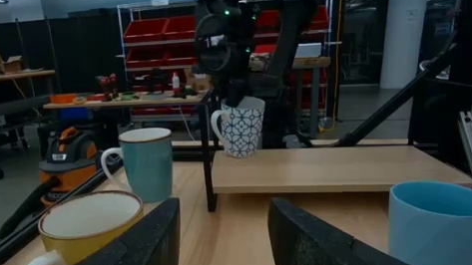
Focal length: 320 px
What distance lies between the pale teal mug at pixel (x=436, y=251) and the tips of the gripper?
A) 87.5 centimetres B) 43.5 centimetres C) 30.7 centimetres D) 61.7 centimetres
C
to get to the yellow mug at pixel (x=84, y=222), which way does the gripper go and how far on each axis
A) left 11.5 centimetres, up 9.6 centimetres, forward 15.4 centimetres B) left 11.5 centimetres, down 9.6 centimetres, forward 15.4 centimetres C) right 11.5 centimetres, down 9.6 centimetres, forward 15.4 centimetres D) right 11.5 centimetres, up 9.6 centimetres, forward 15.4 centimetres
B
